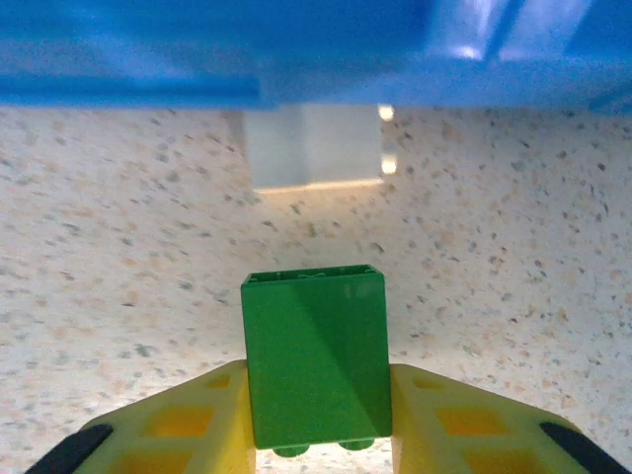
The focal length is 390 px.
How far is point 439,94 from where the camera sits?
87 mm

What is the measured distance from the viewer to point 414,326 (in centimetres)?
12.8

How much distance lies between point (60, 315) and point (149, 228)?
42 mm

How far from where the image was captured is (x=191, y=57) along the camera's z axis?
0.243ft

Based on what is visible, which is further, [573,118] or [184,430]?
[573,118]

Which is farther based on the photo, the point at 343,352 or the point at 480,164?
the point at 480,164

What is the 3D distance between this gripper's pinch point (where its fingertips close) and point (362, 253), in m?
0.047

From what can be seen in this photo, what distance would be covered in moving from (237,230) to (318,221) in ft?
0.086

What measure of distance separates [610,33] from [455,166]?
60 mm

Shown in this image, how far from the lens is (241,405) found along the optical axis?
0.073 m

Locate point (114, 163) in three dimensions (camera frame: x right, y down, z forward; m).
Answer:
(-0.066, -0.025, 0.124)

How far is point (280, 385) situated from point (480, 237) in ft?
0.266

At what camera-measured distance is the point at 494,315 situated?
128 millimetres

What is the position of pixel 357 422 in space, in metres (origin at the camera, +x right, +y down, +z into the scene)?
(0.009, 0.040, 0.086)

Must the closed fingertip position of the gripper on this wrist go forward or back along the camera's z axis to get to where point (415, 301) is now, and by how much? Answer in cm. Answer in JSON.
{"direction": "forward", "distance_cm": 3.4}

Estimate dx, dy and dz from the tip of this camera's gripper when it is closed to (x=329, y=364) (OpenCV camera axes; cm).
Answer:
(0.1, -0.7, -0.8)

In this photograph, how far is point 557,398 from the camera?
13.0cm

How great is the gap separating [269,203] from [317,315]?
0.052m

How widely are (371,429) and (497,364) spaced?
0.211 feet

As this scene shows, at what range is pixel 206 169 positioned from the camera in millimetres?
124

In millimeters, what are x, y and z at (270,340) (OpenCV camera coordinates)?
(-10, 21, 84)

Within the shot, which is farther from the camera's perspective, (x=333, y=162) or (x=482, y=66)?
(x=333, y=162)

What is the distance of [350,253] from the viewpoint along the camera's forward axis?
126 mm

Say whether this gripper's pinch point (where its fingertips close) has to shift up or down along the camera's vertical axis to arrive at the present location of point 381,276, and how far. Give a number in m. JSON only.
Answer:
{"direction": "up", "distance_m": 0.027}

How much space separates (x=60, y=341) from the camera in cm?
12.7
